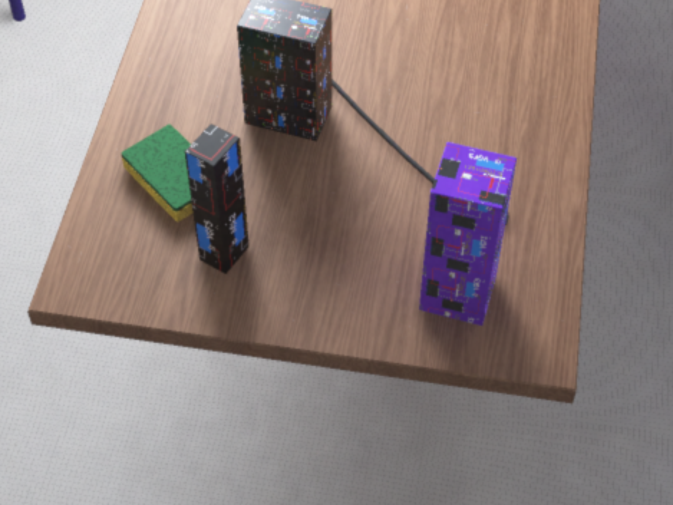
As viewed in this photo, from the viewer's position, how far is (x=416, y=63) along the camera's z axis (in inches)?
65.19

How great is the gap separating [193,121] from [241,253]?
216 mm

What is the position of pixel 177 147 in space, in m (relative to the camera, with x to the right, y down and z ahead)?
(-0.190, -0.126, 1.538)

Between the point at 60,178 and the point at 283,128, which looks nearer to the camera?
the point at 283,128

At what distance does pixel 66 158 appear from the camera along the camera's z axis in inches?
102.75

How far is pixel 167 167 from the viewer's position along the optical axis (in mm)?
1520

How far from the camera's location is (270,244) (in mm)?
1487

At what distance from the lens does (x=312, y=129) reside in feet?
5.13

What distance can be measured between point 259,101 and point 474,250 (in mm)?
375

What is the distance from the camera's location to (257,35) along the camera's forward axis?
4.790 feet

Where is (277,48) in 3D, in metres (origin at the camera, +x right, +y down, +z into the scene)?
(-0.067, -0.233, 1.466)

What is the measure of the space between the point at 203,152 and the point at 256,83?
236mm

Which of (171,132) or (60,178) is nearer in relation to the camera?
(171,132)

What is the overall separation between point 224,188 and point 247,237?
125mm

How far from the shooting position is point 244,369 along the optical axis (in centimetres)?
232.4

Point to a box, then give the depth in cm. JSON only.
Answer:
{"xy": [286, 65], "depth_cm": 148.5}

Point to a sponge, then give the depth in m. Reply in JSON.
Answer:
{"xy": [162, 170], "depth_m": 1.518}

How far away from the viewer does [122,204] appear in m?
1.52
